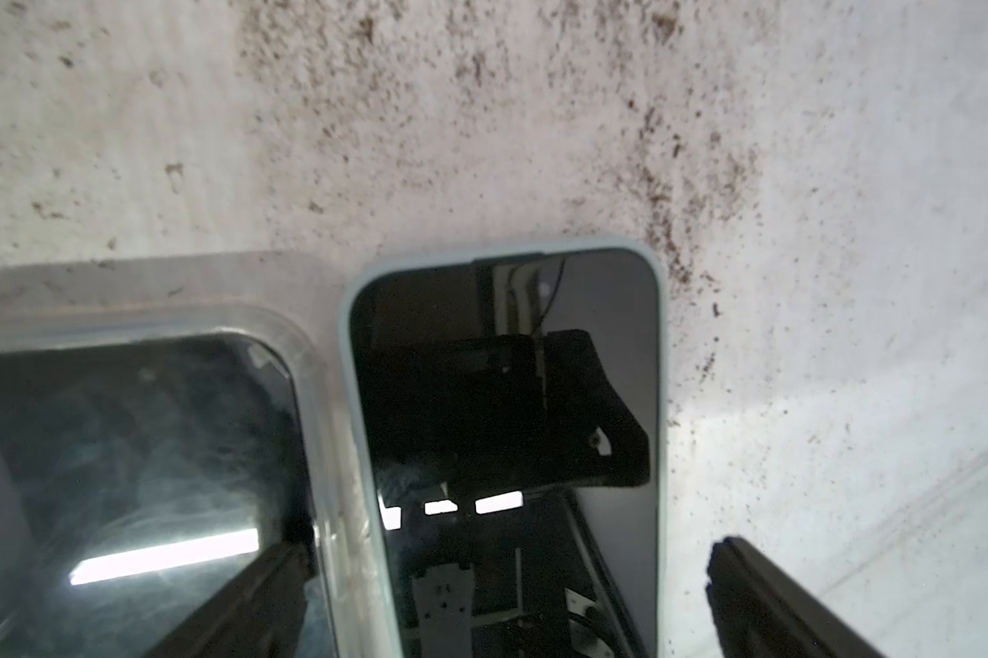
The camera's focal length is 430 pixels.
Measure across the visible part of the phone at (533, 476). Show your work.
True span ≈ 8.2 cm
Endpoints: (364, 476), (661, 476)
Span in the image = 661 − 364 = 297 px
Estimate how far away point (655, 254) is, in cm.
11.6
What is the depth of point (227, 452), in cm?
9.6
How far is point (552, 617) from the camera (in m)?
0.124
